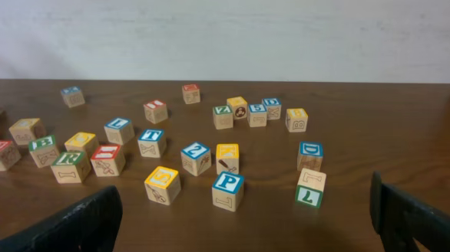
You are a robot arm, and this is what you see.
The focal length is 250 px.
[request] To set a block down between the yellow-faced cube @ <296, 119> and the patterned cube @ <195, 154> in the image, which side of the patterned cube @ <195, 154> should it go on, left or right?
[reply] right
[request] Exchanging the patterned cube @ <195, 154> with the yellow-faced cube @ <296, 119>, does the yellow-faced cube @ <296, 119> travel toward the image's left or right side?
[reply] left
